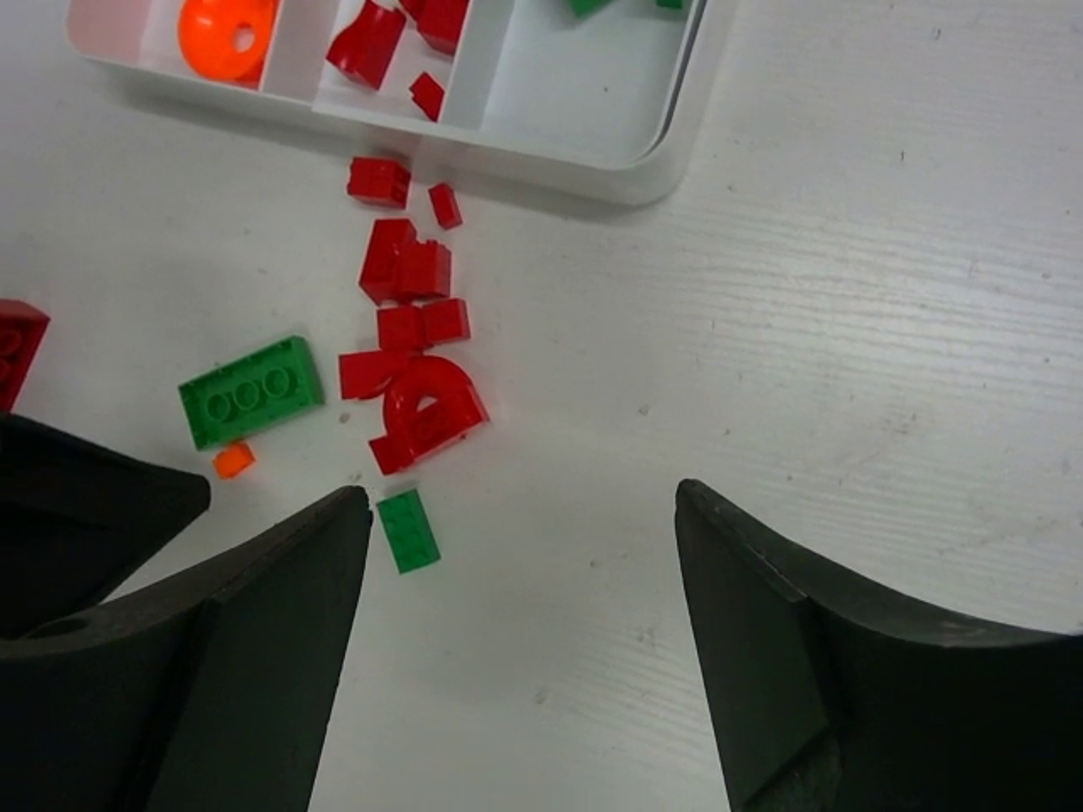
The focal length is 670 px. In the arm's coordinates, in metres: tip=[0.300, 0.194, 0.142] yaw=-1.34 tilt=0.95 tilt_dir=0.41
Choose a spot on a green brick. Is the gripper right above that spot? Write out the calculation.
Green brick: at (261, 389)
Spot straight below the gripper: (607, 475)
Offset right in the image ≈ -0.150 m
Offset up in the image ≈ 0.038 m
Image right, in the arm's axes = (cos(yaw), sin(yaw)) = (cos(-1.34), sin(-1.34)) = (0.229, -0.973)
Image up, in the arm's axes = (-sin(yaw), cos(yaw)) = (0.973, 0.229)
Move = offset right × image right + offset up × image up = -0.150 × (0.229, -0.973) + 0.038 × (0.973, 0.229) = (0.003, 0.155) m
Target = tip + move = (0.300, 0.194) + (0.003, 0.155) = (0.303, 0.349) m
Distance to move = √(0.003² + 0.155²) = 0.155 m
Lined up (within 0.02 m)? 0.155 ≥ 0.02, so no
